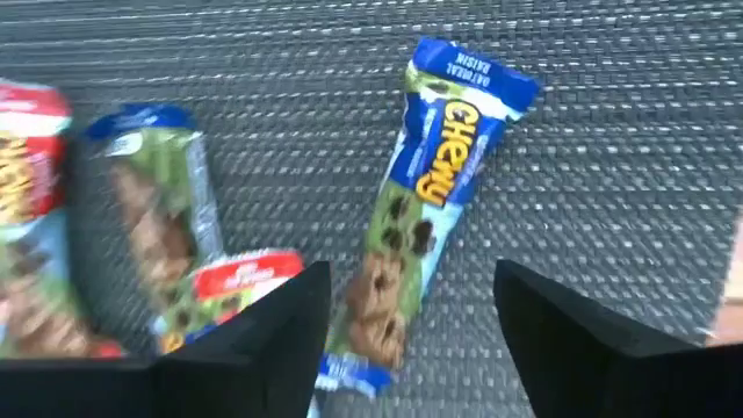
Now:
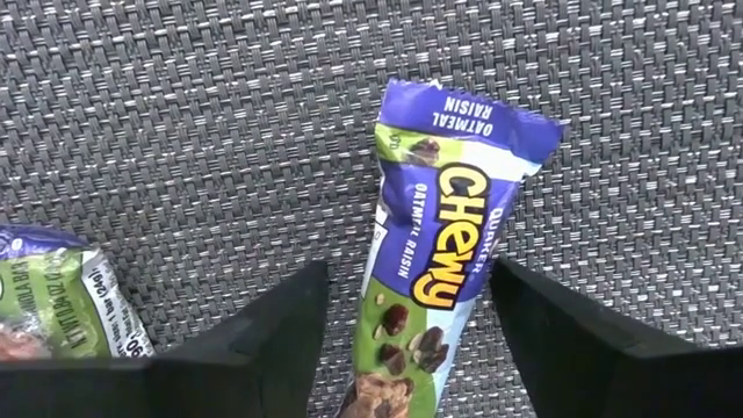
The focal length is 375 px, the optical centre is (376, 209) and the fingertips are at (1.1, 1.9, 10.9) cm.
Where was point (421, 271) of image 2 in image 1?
[423, 172]
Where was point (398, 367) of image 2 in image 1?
[395, 243]
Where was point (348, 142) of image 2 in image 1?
[386, 83]
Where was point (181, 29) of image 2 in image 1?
out of view
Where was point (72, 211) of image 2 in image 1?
[185, 108]
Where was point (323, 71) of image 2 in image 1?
[376, 29]
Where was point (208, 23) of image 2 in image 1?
out of view
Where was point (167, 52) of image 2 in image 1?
[272, 3]
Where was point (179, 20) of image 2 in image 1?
out of view
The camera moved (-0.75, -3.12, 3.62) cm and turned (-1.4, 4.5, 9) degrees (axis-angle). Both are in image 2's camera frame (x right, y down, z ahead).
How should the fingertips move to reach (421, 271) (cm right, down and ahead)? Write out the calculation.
Match in image 1: (423, 172)
Lens distortion: small
Corrected for the turn = (423, 172) rotated by (1.4, -4.5, -9) degrees = (386, 158)
Disparity in y = 158 - 271 = -113 px
Pixels from centre = 158 - 209 = -51 px
Depth = (focal length · move down - pixels from centre · move ahead) / disparity = (375 · (-3.12) - (-51) · 3.62) / (-113) = (-1170 - (-184.62)) / (-113) = -985.38 / (-113) = 8.7 cm
Right of the camera = (x - centre x) · depth / focal length = (421 - 376) · 8.7 / 375 = 1.0 cm
Down from the camera = (y - centre y) · depth / focal length = (271 - 209) · 8.7 / 375 = 1.4 cm
From the fingertips = (right, down, depth) - fingertips = (1.0, 1.4, 8.7) - (1.1, 1.9, 10.9) = (-0.1, -0.5, -2.2) cm
Between the fingers? maybe
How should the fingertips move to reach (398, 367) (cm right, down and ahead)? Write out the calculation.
Match in image 1: (395, 243)
Lens distortion: small
Corrected for the turn = (395, 243) rotated by (1.4, -4.5, -9) degrees = (370, 233)
Disparity in y = 233 - 367 = -134 px
Pixels from centre = 233 - 209 = 24 px
Depth = (focal length · move down - pixels from centre · move ahead) / disparity = (375 · (-3.12) - 24 · 3.62) / (-134) = (-1170 - 86.88) / (-134) = -1256.88 / (-134) = 9.4 cm
Right of the camera = (x - centre x) · depth / focal length = (398 - 376) · 9.4 / 375 = 0.6 cm
Down from the camera = (y - centre y) · depth / focal length = (367 - 209) · 9.4 / 375 = 4.0 cm
From the fingertips = (right, down, depth) - fingertips = (0.6, 4.0, 9.4) - (1.1, 1.9, 10.9) = (-0.5, 2.1, -1.5) cm
Between the fingers? maybe
